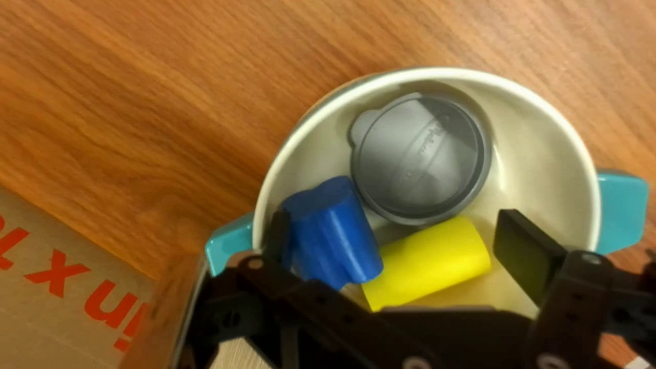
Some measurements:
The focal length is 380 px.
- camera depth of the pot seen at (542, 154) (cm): 15.2
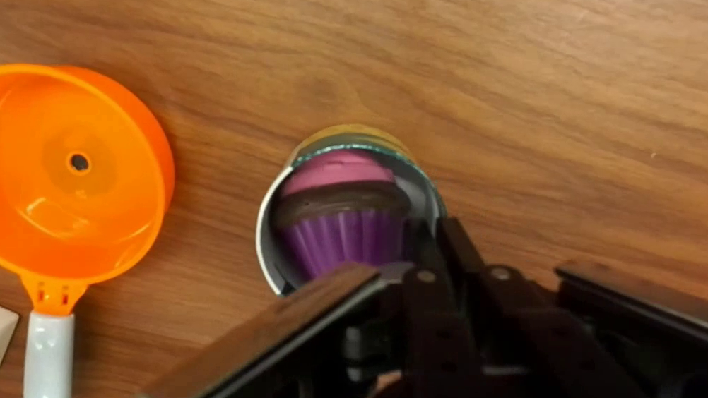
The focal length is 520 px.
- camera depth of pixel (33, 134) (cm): 21.4
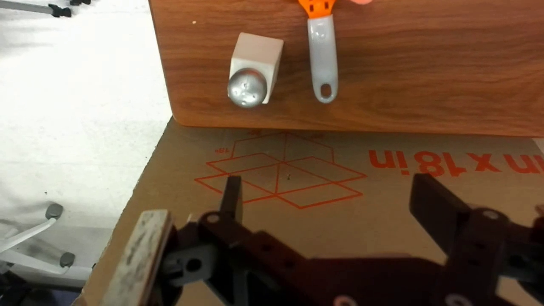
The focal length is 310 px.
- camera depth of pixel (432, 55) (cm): 24.8
